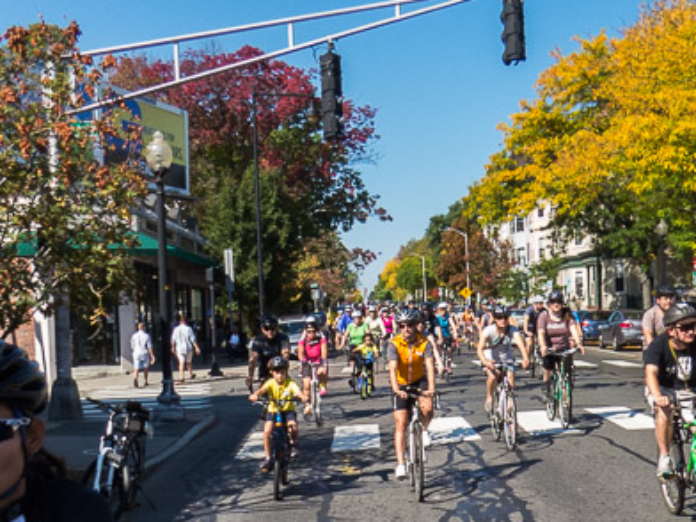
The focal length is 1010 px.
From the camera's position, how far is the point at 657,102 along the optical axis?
30446mm

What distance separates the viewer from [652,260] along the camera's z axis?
43.9 metres

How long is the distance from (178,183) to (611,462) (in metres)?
26.1

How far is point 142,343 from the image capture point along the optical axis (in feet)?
84.4

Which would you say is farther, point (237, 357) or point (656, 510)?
point (237, 357)

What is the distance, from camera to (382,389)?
22.4 metres

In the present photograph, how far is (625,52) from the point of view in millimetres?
33327

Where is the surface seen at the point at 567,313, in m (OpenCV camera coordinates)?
(3.10, 0.74, 14.14)

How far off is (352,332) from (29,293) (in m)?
9.78

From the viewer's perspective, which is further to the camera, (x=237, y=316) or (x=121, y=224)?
(x=237, y=316)

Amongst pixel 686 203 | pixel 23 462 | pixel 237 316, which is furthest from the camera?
pixel 237 316

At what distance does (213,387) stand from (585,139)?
17.4m

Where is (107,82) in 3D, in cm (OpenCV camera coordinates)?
(-262, -195, 1145)

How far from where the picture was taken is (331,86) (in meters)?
14.8

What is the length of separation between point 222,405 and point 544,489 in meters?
12.0

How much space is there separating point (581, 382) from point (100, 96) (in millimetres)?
12659

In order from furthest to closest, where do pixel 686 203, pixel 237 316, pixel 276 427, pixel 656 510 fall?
pixel 237 316 > pixel 686 203 > pixel 276 427 > pixel 656 510

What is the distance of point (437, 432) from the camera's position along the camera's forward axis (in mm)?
13695

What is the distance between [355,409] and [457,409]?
7.07 ft

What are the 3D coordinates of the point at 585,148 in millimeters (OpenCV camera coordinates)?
(8298, -3945, 35181)

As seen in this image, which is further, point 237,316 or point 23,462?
point 237,316

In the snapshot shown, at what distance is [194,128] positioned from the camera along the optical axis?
44842 millimetres

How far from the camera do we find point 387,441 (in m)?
13.3
